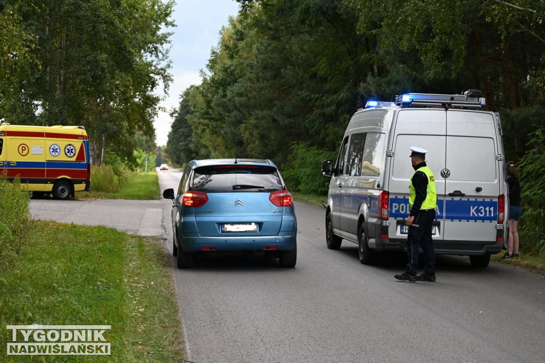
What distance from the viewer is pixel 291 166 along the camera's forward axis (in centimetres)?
4869

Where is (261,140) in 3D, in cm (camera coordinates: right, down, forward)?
(-84, -299, 5441)

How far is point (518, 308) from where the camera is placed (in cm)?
870

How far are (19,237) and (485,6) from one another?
11525 mm

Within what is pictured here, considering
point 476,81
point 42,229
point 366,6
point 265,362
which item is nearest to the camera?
point 265,362

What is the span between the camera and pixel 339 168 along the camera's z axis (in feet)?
48.6

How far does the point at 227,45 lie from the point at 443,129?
6395 cm

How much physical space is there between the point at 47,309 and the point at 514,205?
9.38 metres

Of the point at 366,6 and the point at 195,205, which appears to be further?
the point at 366,6

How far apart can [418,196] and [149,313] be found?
14.8 feet

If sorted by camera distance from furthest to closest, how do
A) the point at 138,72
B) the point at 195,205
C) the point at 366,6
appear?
the point at 138,72 → the point at 366,6 → the point at 195,205

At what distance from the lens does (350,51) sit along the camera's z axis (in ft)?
121

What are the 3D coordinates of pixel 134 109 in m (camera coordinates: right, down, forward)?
(-9.90, -5.19, 53.31)

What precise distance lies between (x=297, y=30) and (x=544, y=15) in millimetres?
25413

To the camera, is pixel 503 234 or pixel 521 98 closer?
pixel 503 234

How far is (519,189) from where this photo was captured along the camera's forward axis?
1366 cm

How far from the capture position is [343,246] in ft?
52.2

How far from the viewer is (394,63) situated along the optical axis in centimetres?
2559

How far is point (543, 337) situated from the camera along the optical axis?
7.14 m

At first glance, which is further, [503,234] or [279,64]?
[279,64]

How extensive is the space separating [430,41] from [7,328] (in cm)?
1680

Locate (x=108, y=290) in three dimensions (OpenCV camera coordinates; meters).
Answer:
(-1.89, 1.26, 8.55)

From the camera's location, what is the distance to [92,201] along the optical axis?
29859 mm
